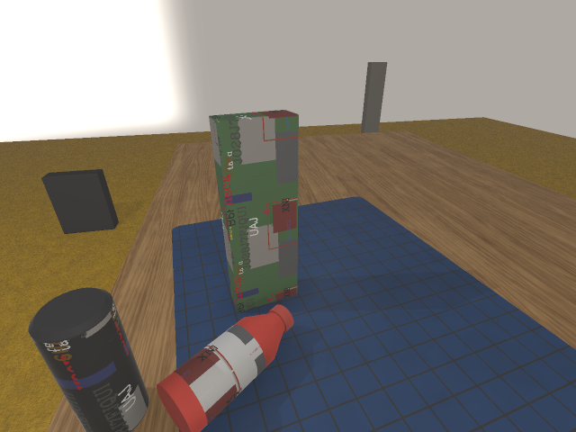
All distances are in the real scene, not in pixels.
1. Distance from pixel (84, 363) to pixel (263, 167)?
0.224 metres
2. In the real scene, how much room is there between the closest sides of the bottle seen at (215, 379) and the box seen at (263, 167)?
0.039 metres
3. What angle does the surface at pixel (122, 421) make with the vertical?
0 degrees
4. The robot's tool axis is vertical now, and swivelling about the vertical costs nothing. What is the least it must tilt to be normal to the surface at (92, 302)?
0 degrees
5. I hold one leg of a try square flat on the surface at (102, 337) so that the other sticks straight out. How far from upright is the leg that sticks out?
90 degrees
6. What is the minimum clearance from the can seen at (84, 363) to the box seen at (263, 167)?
0.130 metres
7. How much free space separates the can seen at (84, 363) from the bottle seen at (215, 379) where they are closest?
0.014 metres
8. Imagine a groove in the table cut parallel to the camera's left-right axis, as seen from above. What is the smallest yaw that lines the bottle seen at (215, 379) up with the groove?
49 degrees
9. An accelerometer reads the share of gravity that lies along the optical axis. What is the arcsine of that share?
28 degrees
